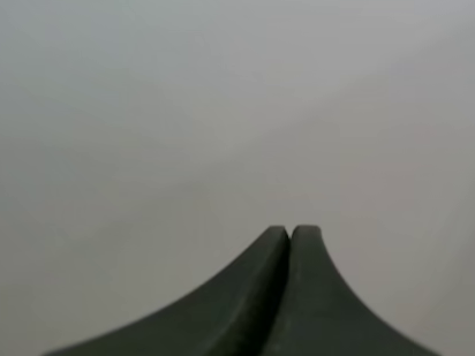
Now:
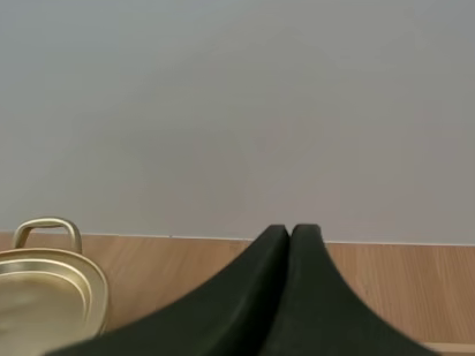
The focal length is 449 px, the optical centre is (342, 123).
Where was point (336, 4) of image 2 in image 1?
[106, 271]
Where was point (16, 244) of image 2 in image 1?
out of view
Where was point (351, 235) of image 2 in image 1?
out of view
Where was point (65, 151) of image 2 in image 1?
out of view
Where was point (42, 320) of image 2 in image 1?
out of view
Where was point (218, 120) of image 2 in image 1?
out of view
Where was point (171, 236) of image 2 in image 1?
out of view
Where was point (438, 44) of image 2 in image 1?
hidden
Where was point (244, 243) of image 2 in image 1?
out of view
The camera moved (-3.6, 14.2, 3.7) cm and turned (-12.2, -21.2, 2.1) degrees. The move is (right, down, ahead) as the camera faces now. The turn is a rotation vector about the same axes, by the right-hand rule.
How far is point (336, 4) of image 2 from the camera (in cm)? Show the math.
In image 1: (106, 271)
Lens distortion: small
Without the rotation = (106, 271) rotated by (12.2, 21.2, -2.1) degrees = (300, 164)
Shift in y = 164 - 4 = 160 px
Pixels from centre = 164 - 123 = 41 px
Depth = (focal length * move down - pixels from centre * move ahead) / shift = (449 * 14.2 - 41 * 3.7) / 160 = (6375.8 - 151.7) / 160 = 6224.1 / 160 = 38.9 cm
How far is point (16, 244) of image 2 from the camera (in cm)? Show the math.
In image 1: out of view, so can't triangulate
Estimated depth ~ 35.4 cm
